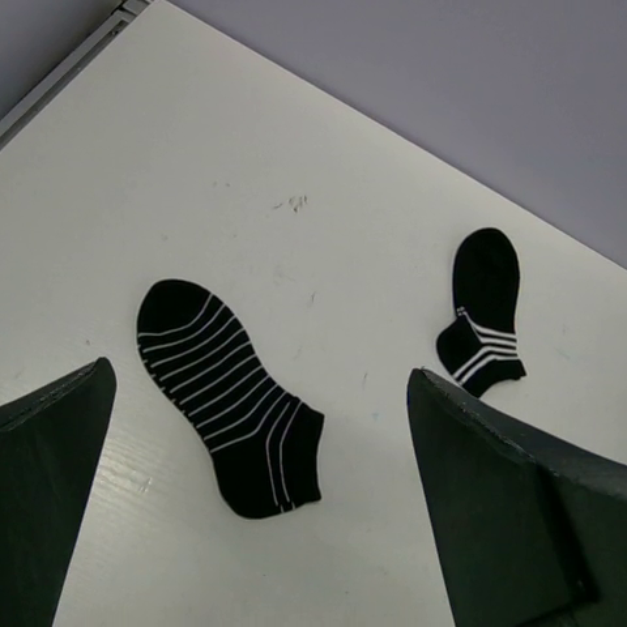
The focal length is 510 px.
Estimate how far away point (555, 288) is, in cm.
58.2
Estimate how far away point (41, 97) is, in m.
0.490
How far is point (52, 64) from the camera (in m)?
0.537
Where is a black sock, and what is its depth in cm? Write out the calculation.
Position in the image: (260, 431)
Endpoints: (167, 280), (302, 505)
Span in pixels = √((302 - 167)² + (505 - 280)²) = 262 px
Actual span ≈ 20.7 cm
Distance = focal length × actual span / span in pixels = 510 × 20.7 / 262 = 40.3 cm
